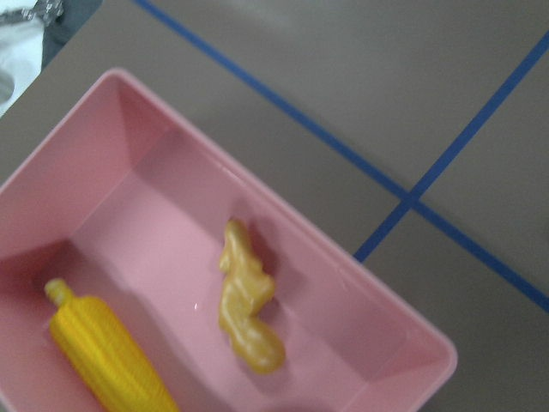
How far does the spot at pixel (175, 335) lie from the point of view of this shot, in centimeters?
around 36.6 cm
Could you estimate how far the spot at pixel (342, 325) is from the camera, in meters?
around 0.341 m
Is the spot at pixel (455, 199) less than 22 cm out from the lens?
no
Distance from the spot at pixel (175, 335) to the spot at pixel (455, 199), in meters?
around 0.276 m
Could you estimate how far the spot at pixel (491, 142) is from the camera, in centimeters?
around 34.4 cm
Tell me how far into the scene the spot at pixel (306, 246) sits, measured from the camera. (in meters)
around 0.358 m
